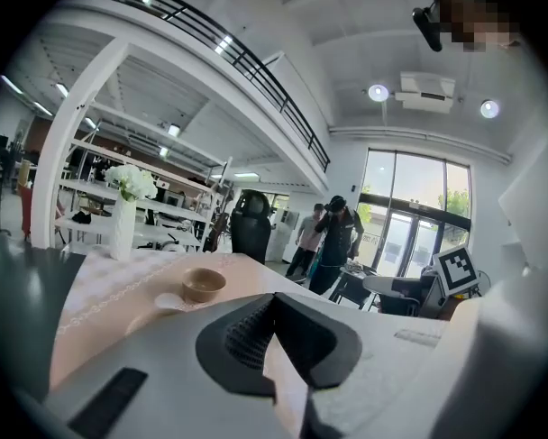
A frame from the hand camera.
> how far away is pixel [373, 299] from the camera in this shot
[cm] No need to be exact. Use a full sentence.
The range from the camera to pixel [373, 299] is 138 cm.
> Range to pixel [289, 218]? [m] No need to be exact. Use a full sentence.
The camera sees pixel [289, 218] at a depth of 4.25 m.
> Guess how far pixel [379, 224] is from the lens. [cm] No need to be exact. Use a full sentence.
Measured from the camera, pixel [379, 224] is 328 cm away.
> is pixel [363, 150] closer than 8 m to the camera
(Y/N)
Y
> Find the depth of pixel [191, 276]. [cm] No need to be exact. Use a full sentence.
Pixel [191, 276] lies at roughly 31 cm from the camera.
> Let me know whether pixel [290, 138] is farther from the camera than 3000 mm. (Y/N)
N
